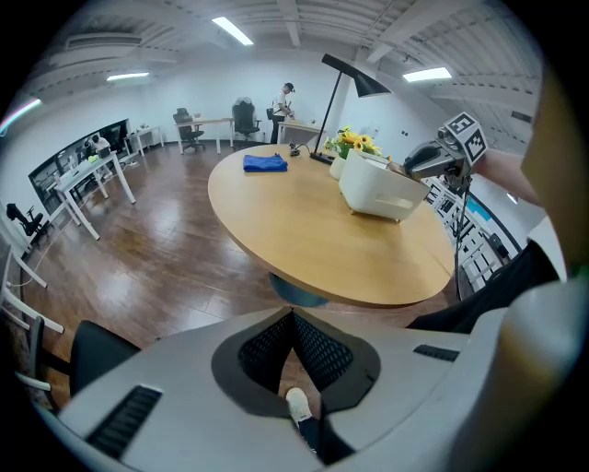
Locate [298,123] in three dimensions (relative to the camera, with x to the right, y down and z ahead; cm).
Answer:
(8.7, -238.9, 256.6)

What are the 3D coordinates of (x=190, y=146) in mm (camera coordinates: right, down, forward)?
(-2571, -2155, 2599)

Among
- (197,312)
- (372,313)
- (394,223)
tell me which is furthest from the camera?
(372,313)

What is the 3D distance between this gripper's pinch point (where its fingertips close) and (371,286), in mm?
139

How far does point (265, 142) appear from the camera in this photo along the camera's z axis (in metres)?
3.177

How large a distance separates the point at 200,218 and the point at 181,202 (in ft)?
1.482

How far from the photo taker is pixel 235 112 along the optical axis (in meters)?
2.411

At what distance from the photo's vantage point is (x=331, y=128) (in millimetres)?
2809

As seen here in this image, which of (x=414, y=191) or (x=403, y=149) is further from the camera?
(x=403, y=149)

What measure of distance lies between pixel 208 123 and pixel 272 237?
11.647 ft

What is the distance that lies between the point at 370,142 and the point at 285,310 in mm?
508

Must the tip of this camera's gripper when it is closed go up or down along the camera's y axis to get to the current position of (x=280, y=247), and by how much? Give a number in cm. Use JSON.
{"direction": "up", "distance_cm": 3.2}

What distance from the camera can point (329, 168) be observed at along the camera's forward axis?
1.765ft

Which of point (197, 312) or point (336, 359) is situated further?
point (197, 312)

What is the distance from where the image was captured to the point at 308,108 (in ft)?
8.298

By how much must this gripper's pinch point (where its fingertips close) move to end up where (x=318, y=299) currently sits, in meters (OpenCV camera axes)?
(0.153, 0.383, 0.758)

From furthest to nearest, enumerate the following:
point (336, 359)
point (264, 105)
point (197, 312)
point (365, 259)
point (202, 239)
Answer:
point (264, 105) > point (202, 239) > point (197, 312) > point (365, 259) > point (336, 359)

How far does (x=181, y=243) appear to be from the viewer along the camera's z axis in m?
0.974

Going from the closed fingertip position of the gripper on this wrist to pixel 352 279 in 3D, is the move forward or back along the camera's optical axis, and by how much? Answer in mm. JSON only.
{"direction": "forward", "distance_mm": 85}

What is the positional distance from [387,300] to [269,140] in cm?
394.3

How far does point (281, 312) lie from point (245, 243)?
14.1 centimetres

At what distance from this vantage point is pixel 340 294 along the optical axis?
0.577ft

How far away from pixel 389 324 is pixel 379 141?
3.787 metres

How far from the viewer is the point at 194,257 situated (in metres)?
0.921

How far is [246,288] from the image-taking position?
0.856 meters

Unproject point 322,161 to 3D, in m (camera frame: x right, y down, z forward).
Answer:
(0.127, -0.328, 0.585)

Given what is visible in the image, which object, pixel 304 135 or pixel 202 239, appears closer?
pixel 202 239
